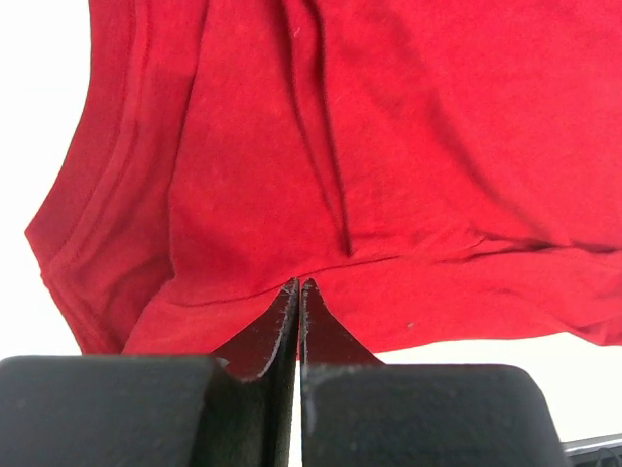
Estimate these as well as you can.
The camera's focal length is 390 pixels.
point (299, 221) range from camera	0.229m
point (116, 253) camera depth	0.200m
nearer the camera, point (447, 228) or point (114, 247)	Point (114, 247)
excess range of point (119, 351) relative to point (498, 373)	0.181m
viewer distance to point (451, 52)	0.226m
